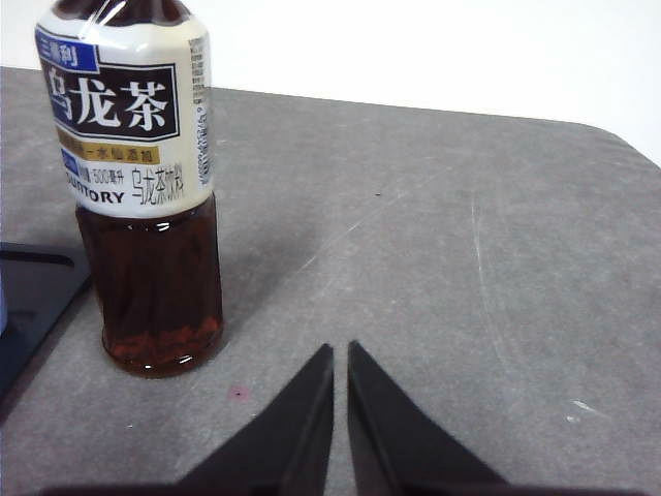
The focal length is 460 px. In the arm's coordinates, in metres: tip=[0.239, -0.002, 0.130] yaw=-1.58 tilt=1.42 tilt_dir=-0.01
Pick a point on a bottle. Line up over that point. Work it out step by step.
Bottle: pixel (125, 62)
Spot straight below the gripper: below the image
Offset right in the image ≈ -0.071 m
Offset up in the image ≈ 0.063 m
Image right, in the arm's axes = (cos(yaw), sin(yaw)) = (cos(-1.58), sin(-1.58)) = (-0.009, -1.000)
Image up, in the arm's axes = (-sin(yaw), cos(yaw)) = (1.000, -0.009)
Move = offset right · image right + offset up · image up = -0.071 · (-0.009, -1.000) + 0.063 · (1.000, -0.009) = (0.064, 0.070) m
Goal = tip + move = (0.239, -0.002) + (0.064, 0.070) = (0.303, 0.068) m
Length of the move = √(0.064² + 0.070²) = 0.095 m
Lined up to begin with (within 0.02 m)? 0.095 ≥ 0.02, so no
